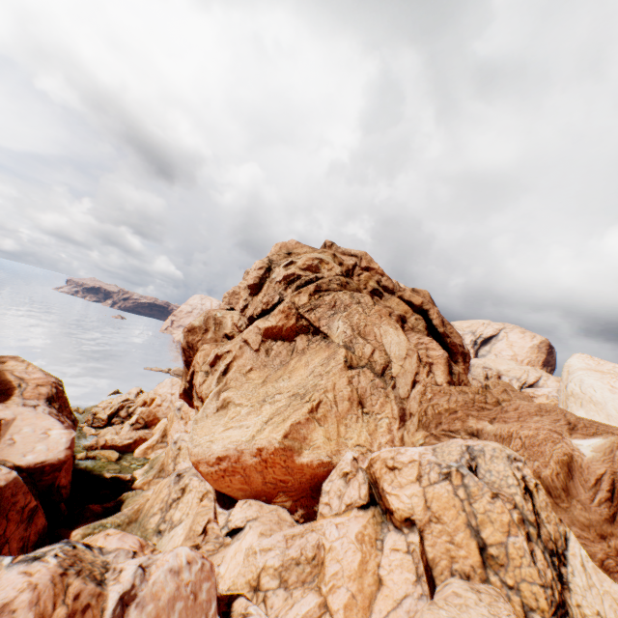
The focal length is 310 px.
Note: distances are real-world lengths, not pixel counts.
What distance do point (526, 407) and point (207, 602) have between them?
79.2ft

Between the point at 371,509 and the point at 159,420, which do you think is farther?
the point at 159,420

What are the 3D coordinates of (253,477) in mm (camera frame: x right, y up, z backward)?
(-4127, -12525, -22969)

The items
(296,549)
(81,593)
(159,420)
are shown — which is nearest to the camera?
(81,593)

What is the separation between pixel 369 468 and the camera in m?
21.4

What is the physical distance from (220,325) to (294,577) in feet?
107

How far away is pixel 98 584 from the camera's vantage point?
11195mm

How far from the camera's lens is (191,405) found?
3588 centimetres

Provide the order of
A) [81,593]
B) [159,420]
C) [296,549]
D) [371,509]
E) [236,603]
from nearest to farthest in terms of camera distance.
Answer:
[81,593]
[236,603]
[296,549]
[371,509]
[159,420]

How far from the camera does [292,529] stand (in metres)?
19.2

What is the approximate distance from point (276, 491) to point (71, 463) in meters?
21.1

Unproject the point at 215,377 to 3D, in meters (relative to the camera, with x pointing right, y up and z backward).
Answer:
(-8.58, -6.27, -28.44)

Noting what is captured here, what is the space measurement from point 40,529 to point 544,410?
38972 millimetres

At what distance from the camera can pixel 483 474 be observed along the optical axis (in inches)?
744

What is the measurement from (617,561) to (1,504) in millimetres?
36128

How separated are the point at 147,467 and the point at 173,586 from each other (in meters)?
35.9

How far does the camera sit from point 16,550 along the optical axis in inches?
813

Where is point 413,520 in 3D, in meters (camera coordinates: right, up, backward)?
(5.94, -12.01, -17.52)

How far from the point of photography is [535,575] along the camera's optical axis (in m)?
15.3

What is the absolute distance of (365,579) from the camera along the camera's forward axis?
15.8 metres

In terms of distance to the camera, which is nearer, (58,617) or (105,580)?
(58,617)

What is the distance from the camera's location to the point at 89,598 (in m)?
10.6

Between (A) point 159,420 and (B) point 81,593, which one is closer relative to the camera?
(B) point 81,593
